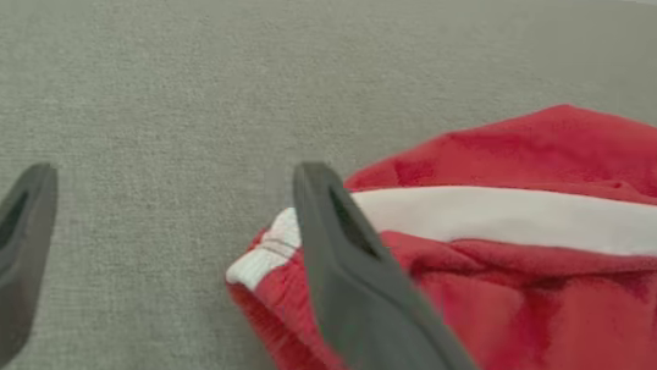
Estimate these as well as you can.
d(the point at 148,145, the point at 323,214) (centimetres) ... 17
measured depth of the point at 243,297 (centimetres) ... 18
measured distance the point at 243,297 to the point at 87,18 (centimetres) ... 20
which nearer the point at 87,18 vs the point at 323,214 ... point at 323,214
